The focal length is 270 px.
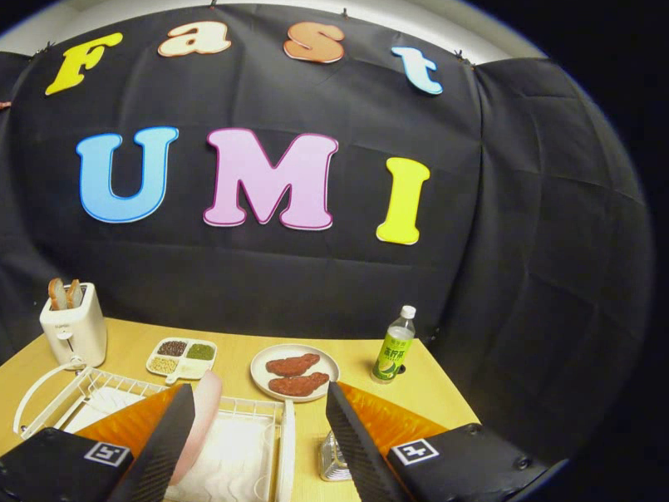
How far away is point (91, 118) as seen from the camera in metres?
0.446

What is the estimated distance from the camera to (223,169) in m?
0.627

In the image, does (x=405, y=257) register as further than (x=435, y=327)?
No

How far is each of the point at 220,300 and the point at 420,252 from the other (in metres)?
0.650

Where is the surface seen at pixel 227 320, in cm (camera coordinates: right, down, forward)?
(-30.8, 23.3, 72.5)

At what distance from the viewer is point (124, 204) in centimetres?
55.5

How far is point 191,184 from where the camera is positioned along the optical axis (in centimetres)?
61.0

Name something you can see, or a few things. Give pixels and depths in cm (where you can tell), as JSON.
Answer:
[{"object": "white wire dish rack", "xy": [285, 454]}, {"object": "small metal mesh basket", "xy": [332, 460]}, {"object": "white toaster", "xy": [73, 331], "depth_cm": 32.6}, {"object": "pale pink plate", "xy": [203, 420]}, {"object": "green drink bottle", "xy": [394, 346], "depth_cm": 52.8}]

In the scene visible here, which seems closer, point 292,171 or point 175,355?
point 175,355

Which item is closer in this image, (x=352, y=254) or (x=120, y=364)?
(x=120, y=364)

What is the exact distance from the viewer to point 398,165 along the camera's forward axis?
2.566 ft

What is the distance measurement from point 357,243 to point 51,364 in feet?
3.010

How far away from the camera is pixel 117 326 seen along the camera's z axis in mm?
564

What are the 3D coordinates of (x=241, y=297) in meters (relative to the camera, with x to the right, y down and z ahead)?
(-0.259, 0.148, 0.722)

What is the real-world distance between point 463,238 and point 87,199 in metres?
1.228

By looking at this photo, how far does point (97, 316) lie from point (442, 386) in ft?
2.873

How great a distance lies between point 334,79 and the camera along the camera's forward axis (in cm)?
66.0

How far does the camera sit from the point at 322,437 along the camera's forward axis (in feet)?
1.214
